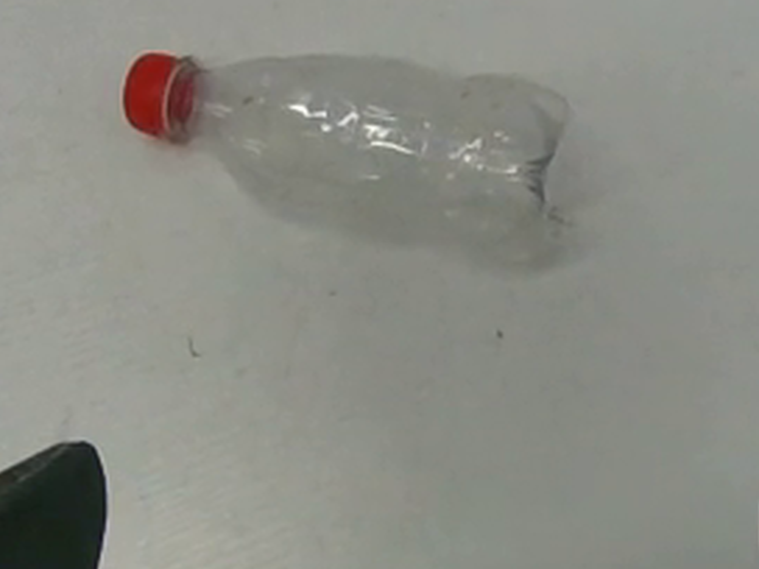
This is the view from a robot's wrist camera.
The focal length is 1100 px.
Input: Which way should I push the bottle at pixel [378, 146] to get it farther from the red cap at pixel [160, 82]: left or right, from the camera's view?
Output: right
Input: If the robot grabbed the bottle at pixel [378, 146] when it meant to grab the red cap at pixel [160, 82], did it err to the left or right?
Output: right
